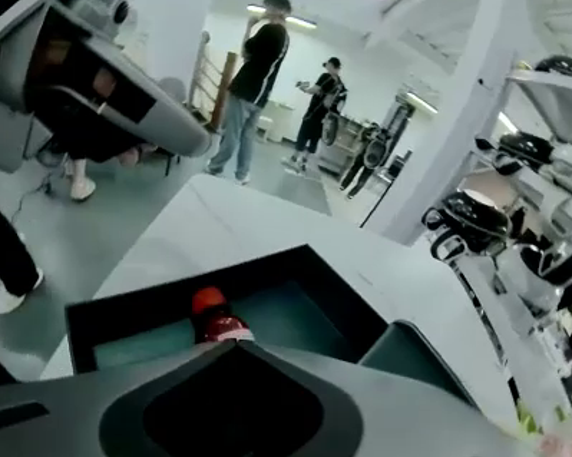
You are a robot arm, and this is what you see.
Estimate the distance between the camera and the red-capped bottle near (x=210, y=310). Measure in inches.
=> 6.2
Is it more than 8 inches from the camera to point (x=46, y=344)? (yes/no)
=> Yes
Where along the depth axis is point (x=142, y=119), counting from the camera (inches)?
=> 3.9
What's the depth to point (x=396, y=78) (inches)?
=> 150.1
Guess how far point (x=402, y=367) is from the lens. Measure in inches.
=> 6.3
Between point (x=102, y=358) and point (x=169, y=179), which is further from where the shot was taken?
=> point (x=169, y=179)
